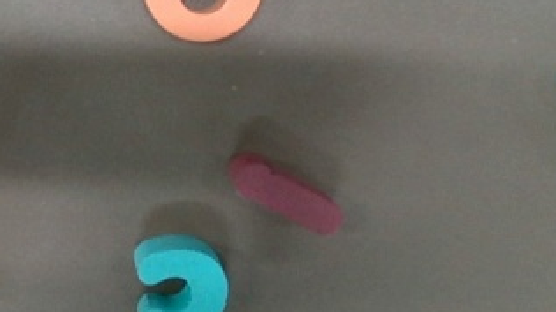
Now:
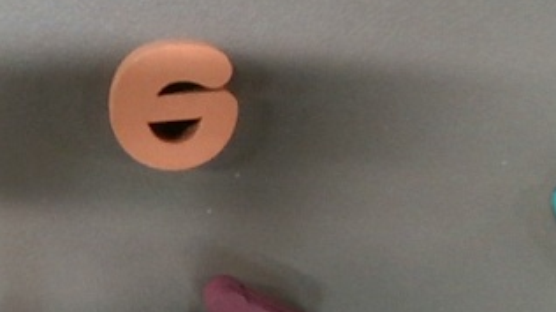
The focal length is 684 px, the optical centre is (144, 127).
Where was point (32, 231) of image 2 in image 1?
[67, 110]
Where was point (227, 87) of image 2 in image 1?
out of view
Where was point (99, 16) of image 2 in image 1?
out of view
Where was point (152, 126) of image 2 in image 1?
out of view
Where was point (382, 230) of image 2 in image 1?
[400, 105]
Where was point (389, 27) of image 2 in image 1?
out of view
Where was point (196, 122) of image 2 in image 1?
out of view
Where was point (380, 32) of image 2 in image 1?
out of view
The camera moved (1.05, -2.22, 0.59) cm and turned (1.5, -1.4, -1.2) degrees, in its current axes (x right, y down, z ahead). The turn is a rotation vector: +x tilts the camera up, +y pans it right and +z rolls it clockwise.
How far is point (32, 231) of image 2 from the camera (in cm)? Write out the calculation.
Same point in image 1: (67, 110)
Lens distortion: small
Corrected for the turn = (67, 110) rotated by (-1.5, 1.4, 1.2) degrees = (84, 127)
Parallax in y = 127 − 231 = -104 px
Pixels from centre = 127 − 127 = 0 px
Depth = (focal length × move down − pixels from centre × move ahead) ÷ parallax = (684 × (-2.22) − 0 × 0.59) ÷ (-104) = (-1518.48 − 0) ÷ (-104) = -1518.48 ÷ (-104) = 14.6 cm
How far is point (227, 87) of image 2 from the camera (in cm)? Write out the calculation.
Same point in image 1: out of view, so can't triangulate
Depth ≈ 13.9 cm
